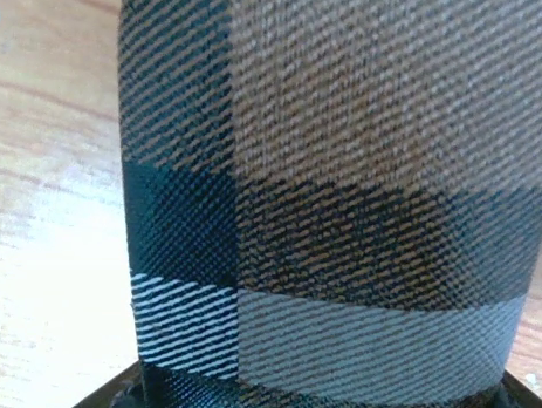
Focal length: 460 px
In this photo, of the point at (526, 224) and the point at (111, 74), the more distant one is the point at (111, 74).
Relative to the camera, the point at (46, 380) sits at a depth of 119 mm.
Measured in 3D, the distance from the point at (111, 100) to the point at (46, 380) is 76 mm.
In camera coordinates, the point at (76, 217) has a depth of 100 mm.
